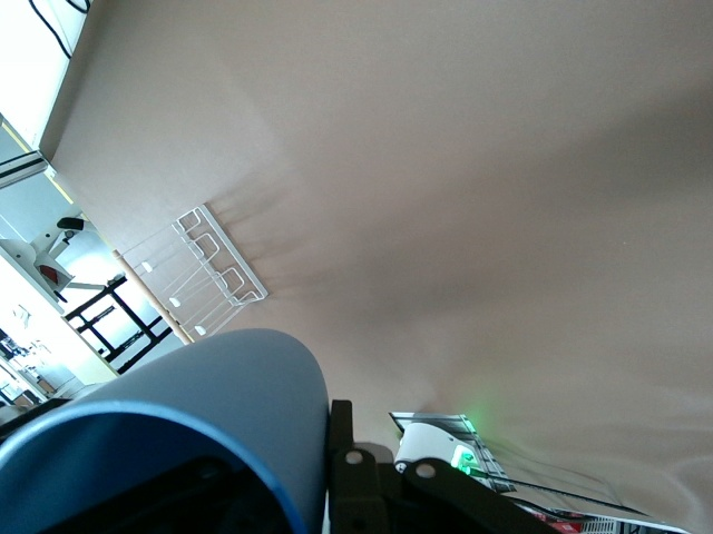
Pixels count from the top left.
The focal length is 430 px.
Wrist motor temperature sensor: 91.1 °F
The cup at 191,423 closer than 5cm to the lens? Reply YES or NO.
NO
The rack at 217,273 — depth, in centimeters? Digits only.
93.2
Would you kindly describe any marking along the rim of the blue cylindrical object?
Its rim shows as a lighter blue band along the curved edge.
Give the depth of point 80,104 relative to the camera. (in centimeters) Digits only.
86.0
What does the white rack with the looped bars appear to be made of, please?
It appears to be made of coated metal wire.
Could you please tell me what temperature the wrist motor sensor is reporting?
The wrist motor sensor is reporting 91.1 °F.
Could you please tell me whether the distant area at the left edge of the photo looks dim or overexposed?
Bright and overexposed
